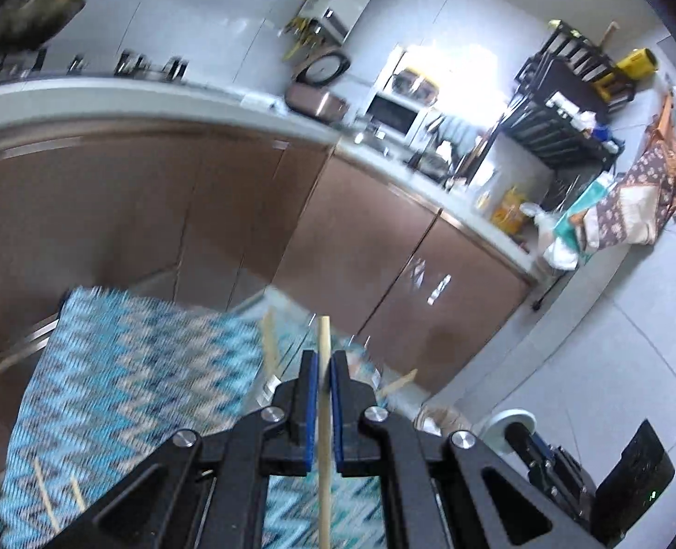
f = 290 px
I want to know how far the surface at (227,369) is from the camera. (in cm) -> around 39.7cm
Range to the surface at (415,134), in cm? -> around 131.0cm
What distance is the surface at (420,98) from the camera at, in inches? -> around 50.3in
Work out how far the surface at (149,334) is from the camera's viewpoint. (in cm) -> around 36.6cm
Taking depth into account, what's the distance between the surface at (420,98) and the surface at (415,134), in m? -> around 0.233m
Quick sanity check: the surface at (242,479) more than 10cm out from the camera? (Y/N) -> N
